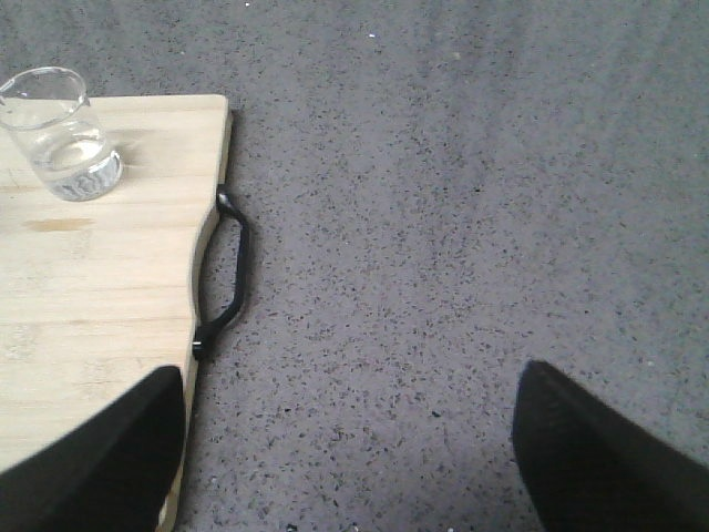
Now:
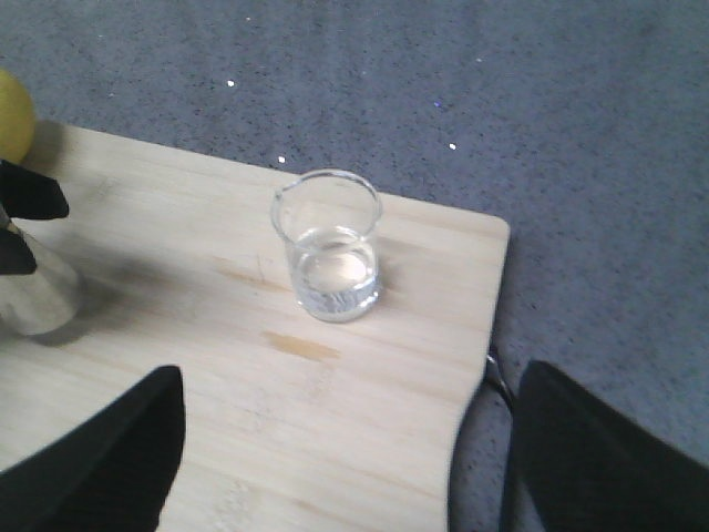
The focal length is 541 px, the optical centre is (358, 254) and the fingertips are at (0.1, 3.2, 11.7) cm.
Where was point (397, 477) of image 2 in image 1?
[151, 283]
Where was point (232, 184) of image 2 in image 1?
out of view
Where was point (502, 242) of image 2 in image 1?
[222, 111]
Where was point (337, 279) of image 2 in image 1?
[74, 162]
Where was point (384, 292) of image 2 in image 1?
[127, 168]
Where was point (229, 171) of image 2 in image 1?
out of view
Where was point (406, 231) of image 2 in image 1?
[142, 120]
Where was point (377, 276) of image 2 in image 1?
[118, 157]
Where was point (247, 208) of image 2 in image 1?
out of view
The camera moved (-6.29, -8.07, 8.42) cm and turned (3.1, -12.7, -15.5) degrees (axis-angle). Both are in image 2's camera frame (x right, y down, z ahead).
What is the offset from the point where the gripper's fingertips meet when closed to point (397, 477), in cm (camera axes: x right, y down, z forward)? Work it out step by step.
Same point in image 1: (151, 283)
Lens distortion: small
Corrected for the turn = (151, 283) rotated by (-3.1, 12.7, 15.5) degrees = (274, 272)
Shift in y = 272 - 477 = -205 px
Pixels from centre = 272 - 254 = 18 px
Depth = (focal length * move down - pixels from centre * move ahead) / shift = (541 * (-8.07) - 18 * 8.42) / (-205) = (-4365.87 - 151.56) / (-205) = -4517.43 / (-205) = 22.0 cm
Right of the camera = (x - centre x) * depth / focal length = (397 - 358) * 22.0 / 541 = 1.6 cm
Down from the camera = (y - centre y) * depth / focal length = (477 - 254) * 22.0 / 541 = 9.1 cm
From the fingertips = (right, down, depth) - fingertips = (1.6, 9.1, 22.0) - (0.1, 3.2, 11.7) = (1.5, 5.9, 10.3) cm
Would the fingertips close on that exact spot? no
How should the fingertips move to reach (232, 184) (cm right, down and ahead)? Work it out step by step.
Same point in image 1: out of view, so can't triangulate
Depth by eye ≈ 33.8 cm
Right of the camera = (x - centre x) * depth / focal length = (232 - 358) * 33.8 / 541 = -7.9 cm
Down from the camera = (y - centre y) * depth / focal length = (184 - 254) * 33.8 / 541 = -4.4 cm
From the fingertips = (right, down, depth) - fingertips = (-7.9, -4.4, 33.8) - (0.1, 3.2, 11.7) = (-8.0, -7.6, 22.1) cm
Would the fingertips close on that exact spot? no
